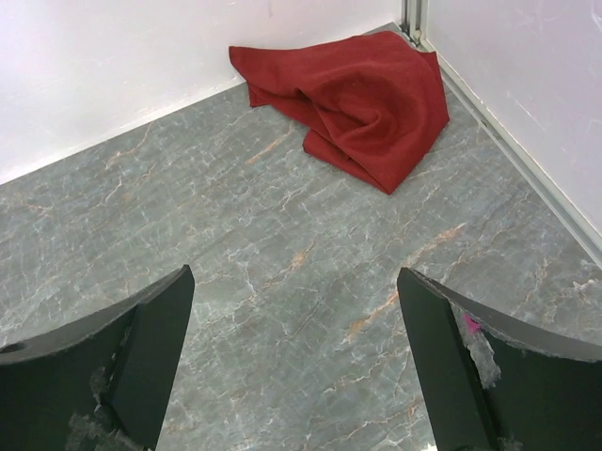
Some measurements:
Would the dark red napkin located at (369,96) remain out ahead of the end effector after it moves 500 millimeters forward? no
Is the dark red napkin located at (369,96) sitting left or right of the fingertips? right
